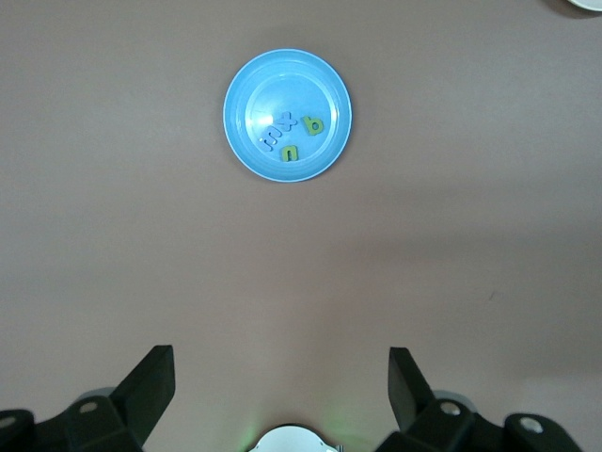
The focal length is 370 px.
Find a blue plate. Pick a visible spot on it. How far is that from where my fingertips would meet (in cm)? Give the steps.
Where the fingertips would meet: at (281, 368), depth ≈ 16.4 cm
Blue plate: at (287, 105), depth ≈ 57.9 cm
Ahead = object depth - fingertip depth = 57.9 - 16.4 = 41.5 cm
Right of the fingertips ≈ -1.6 cm
Down from the fingertips ≈ -25.9 cm
Total distance = √(ahead² + right² + down²) = √(41.5² + (-1.6)² + (-25.9)²) = 48.9 cm
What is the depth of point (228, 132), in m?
0.569
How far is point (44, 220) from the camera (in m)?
0.625
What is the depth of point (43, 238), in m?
0.631
